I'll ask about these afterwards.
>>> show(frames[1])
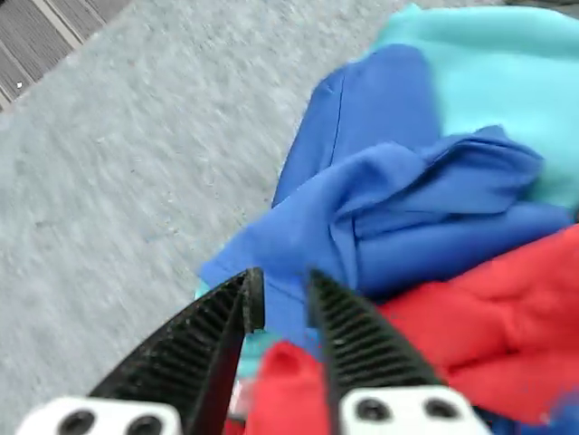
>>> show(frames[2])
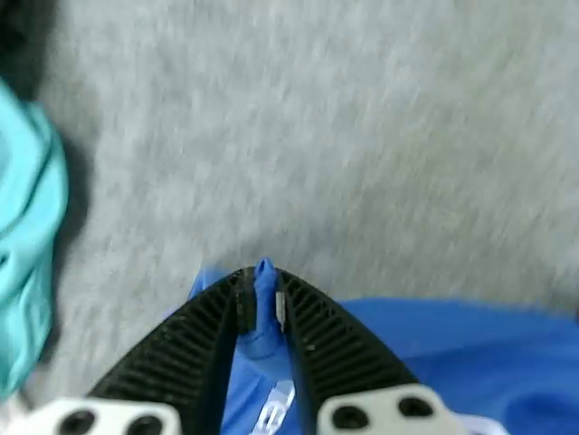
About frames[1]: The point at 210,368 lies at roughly 0.089 m from the camera.
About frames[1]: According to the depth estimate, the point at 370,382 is 0.083 m from the camera.
